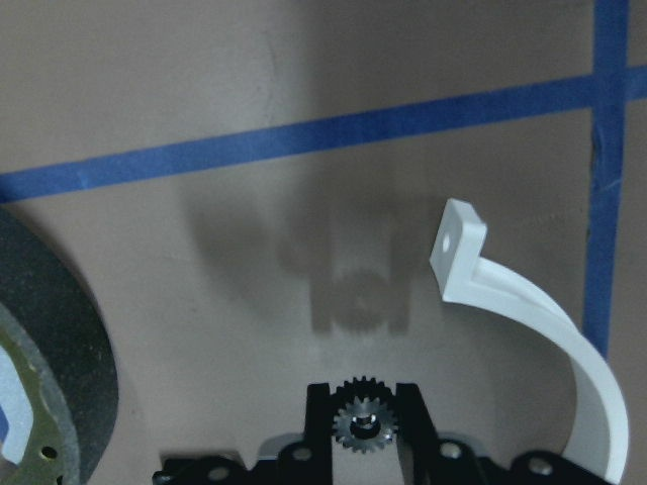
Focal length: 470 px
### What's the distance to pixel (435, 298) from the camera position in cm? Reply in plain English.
The depth is 17.1 cm.

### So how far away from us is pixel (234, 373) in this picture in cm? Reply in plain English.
18.5 cm, roughly.

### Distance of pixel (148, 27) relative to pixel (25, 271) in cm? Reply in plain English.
8.6 cm or so.

